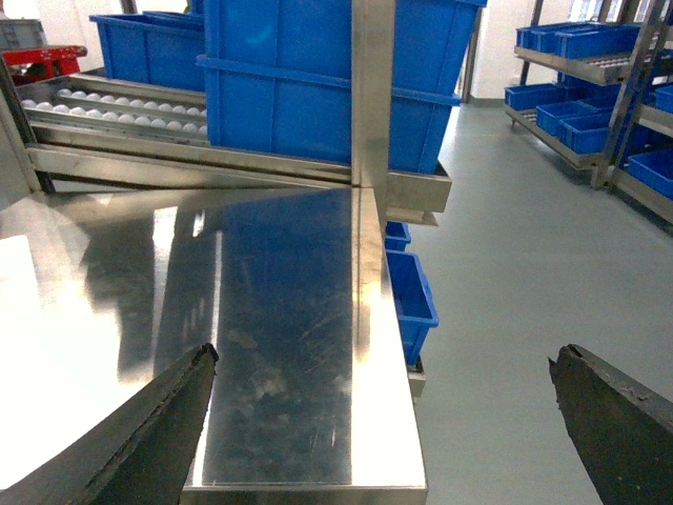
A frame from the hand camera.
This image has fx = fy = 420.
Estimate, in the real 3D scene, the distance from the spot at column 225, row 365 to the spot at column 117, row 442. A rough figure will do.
approximately 32 centimetres
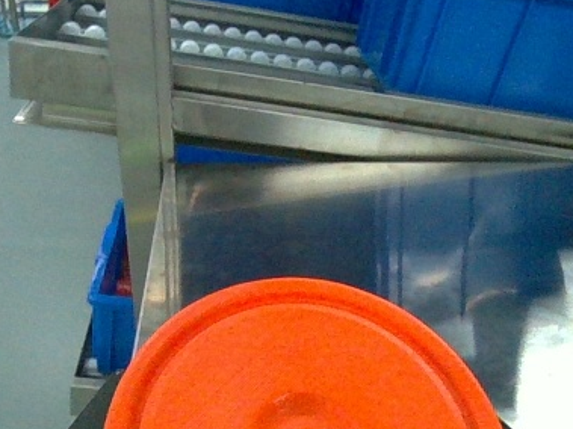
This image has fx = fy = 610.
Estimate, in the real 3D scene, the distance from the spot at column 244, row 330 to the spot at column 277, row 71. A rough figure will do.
approximately 89 centimetres
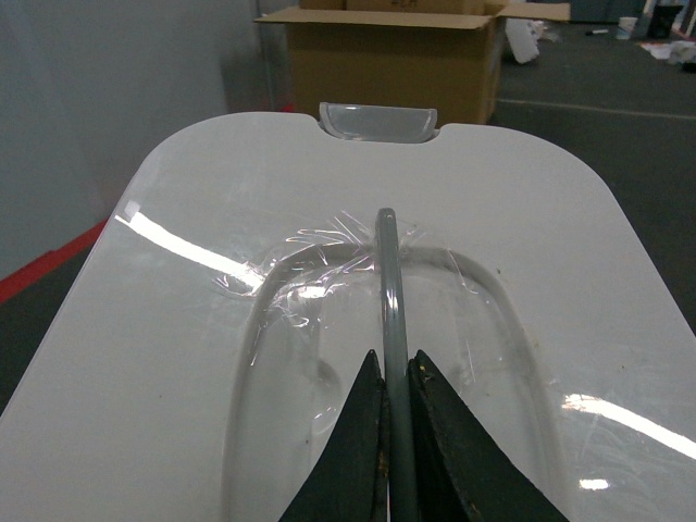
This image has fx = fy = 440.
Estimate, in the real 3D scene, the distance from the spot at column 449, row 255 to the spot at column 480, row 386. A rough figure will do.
approximately 5 centimetres
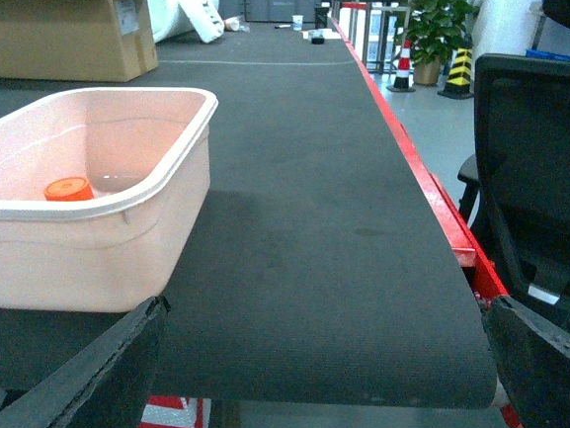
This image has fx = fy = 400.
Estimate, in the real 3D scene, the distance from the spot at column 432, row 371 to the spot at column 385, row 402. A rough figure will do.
approximately 5 centimetres
